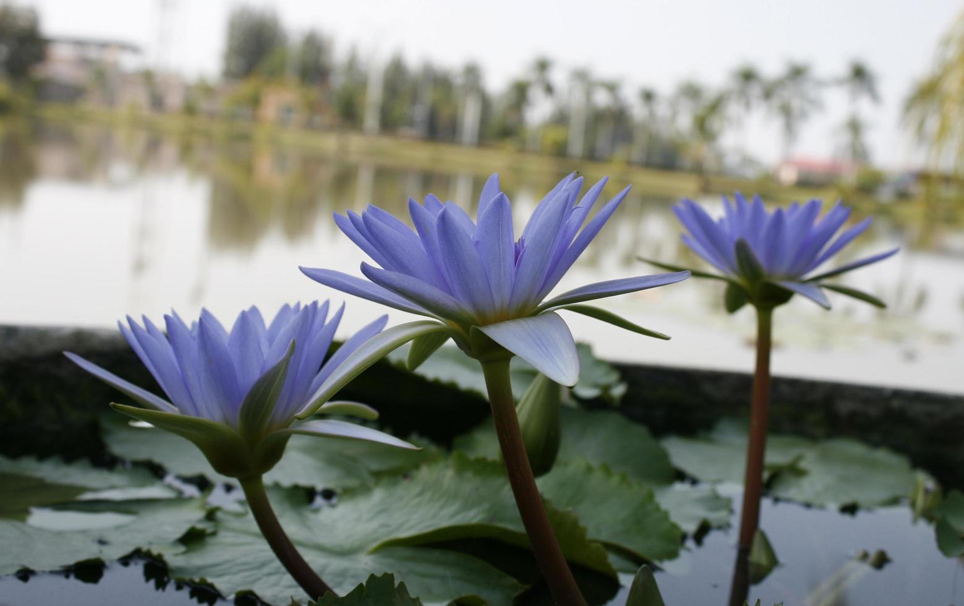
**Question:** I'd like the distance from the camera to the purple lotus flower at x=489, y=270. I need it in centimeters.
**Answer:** 39.7 cm

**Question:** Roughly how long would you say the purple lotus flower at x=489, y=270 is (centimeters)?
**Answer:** 12.1 cm

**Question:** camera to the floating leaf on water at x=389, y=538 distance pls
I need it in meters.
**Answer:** 0.505 m

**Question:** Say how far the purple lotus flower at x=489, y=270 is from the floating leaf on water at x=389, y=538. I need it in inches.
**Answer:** 6.2 in

